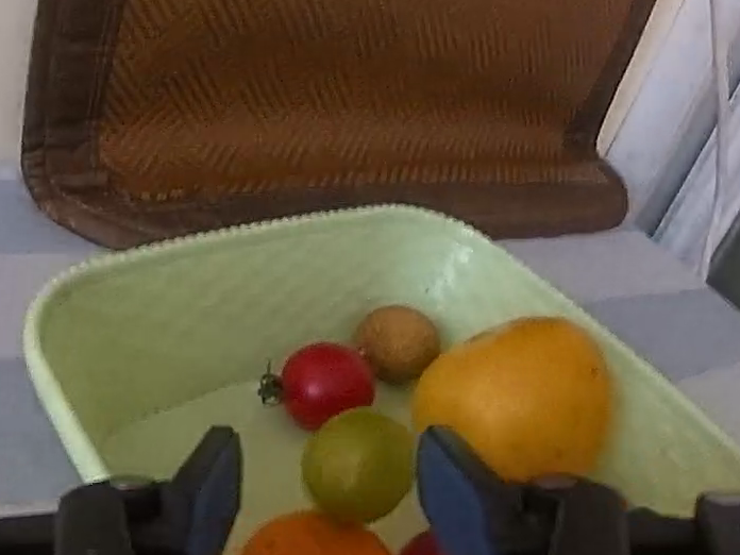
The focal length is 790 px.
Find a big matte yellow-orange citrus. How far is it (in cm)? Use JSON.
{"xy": [514, 398], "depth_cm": 21.4}
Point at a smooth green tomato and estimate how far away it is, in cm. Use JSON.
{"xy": [356, 464], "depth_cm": 18.7}
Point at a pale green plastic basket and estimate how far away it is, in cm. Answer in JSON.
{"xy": [151, 318], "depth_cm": 22.9}
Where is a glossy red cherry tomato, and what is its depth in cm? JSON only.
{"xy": [324, 384], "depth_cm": 24.0}
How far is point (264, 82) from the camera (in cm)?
37.6
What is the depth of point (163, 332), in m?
0.233
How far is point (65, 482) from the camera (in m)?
0.212
